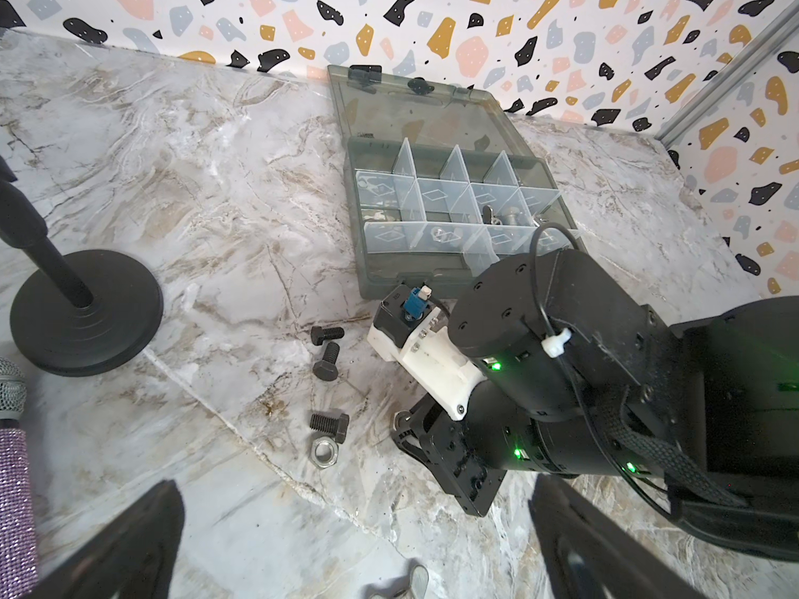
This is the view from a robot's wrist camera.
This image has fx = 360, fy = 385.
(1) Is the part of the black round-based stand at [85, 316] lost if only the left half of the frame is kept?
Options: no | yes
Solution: no
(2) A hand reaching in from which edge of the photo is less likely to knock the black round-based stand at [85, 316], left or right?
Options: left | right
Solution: right
